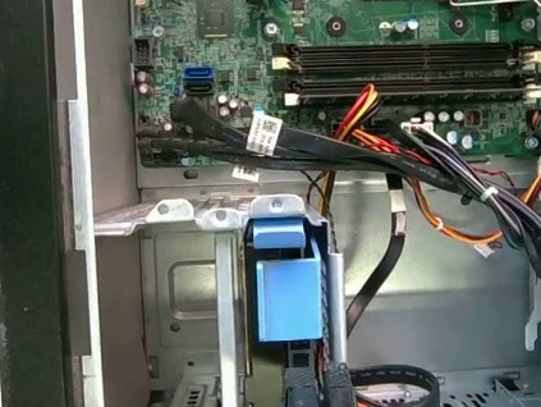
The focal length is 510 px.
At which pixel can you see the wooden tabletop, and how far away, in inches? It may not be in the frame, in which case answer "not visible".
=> not visible
